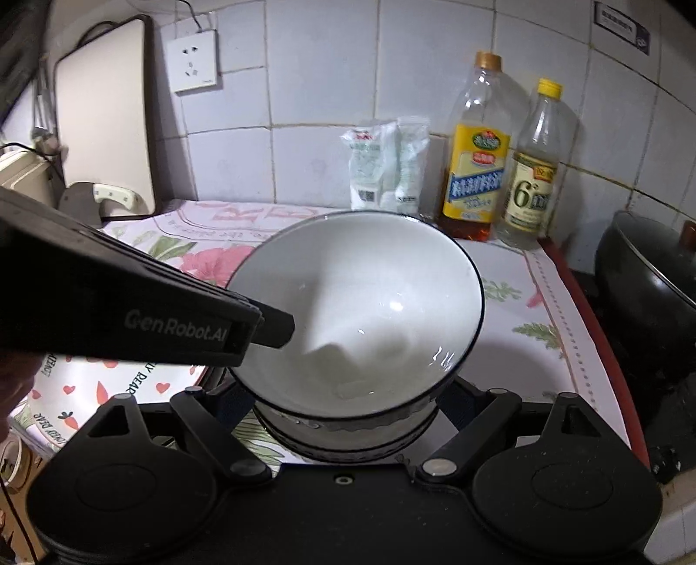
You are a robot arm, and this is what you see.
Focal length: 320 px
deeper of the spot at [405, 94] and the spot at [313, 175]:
The spot at [313, 175].
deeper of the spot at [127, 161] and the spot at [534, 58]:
The spot at [127, 161].
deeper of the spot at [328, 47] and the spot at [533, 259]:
The spot at [533, 259].
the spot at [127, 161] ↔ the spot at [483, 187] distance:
0.552 m.
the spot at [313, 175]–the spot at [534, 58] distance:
0.378 m.
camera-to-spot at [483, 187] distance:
0.374 m.
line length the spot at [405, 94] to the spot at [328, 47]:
0.122 m.
